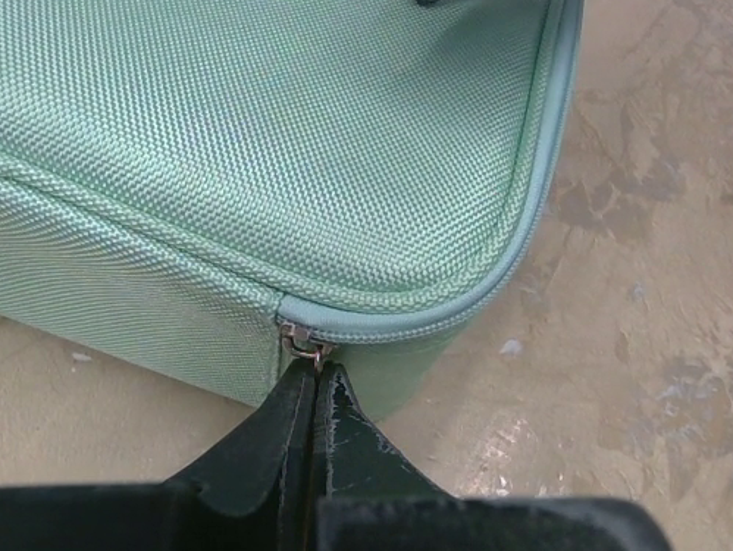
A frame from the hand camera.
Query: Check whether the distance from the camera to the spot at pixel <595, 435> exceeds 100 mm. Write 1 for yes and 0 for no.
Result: 1
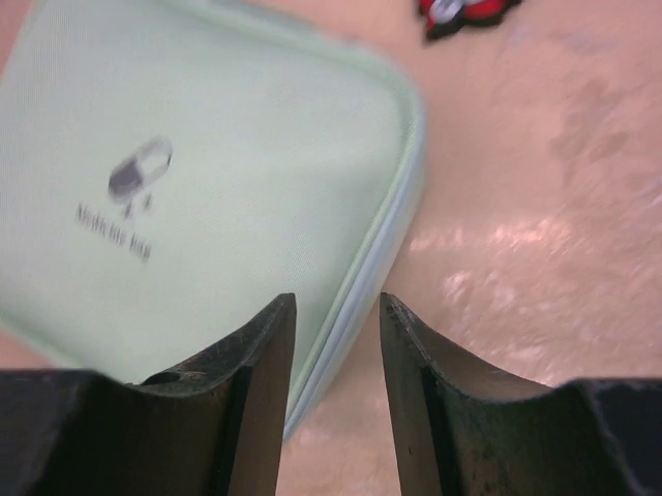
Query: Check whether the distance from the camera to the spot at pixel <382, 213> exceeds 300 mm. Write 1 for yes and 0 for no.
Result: 0
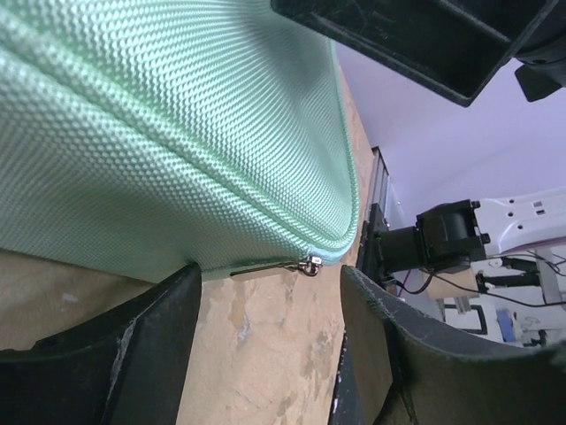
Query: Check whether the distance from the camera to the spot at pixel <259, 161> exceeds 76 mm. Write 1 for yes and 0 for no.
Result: 1
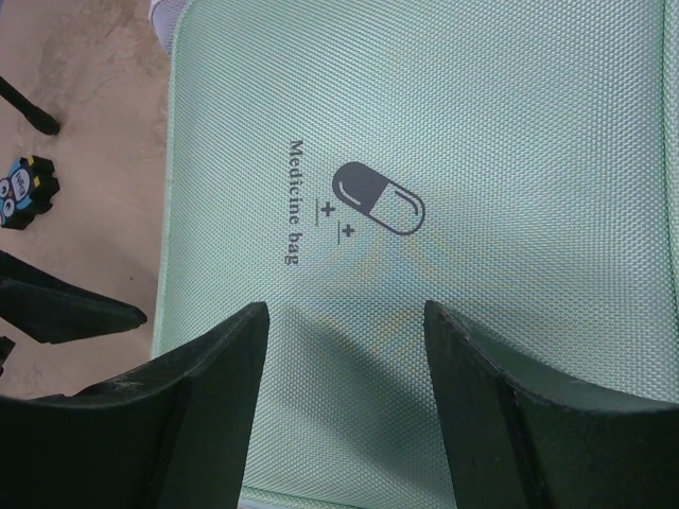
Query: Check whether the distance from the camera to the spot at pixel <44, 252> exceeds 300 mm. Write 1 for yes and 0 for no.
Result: 1
